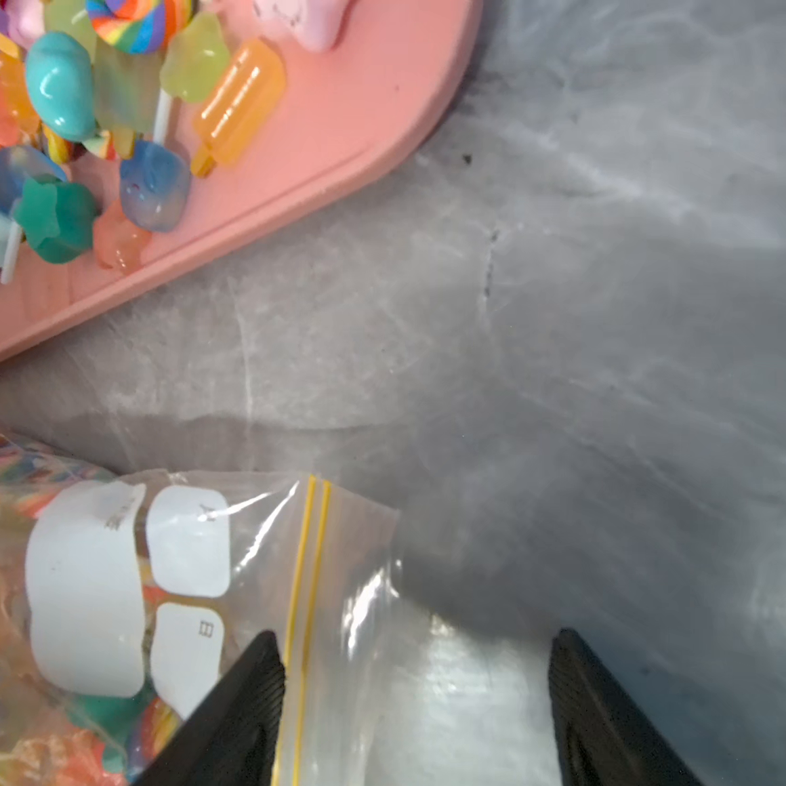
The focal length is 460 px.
The camera sees the ziploc bag seen at <61, 594> at a depth of 0.114 meters.
The left-right offset of the ziploc bag seen at <61, 594> with respect to the end effector is 0.090 meters to the left.
The pink tray seen at <368, 94> is at a depth of 0.103 meters.
Measured against the claw, the pink tray seen at <368, 94> lies left.
To line the gripper up with the pink tray seen at <368, 94> in its own frame, it must move 0.099 meters up.
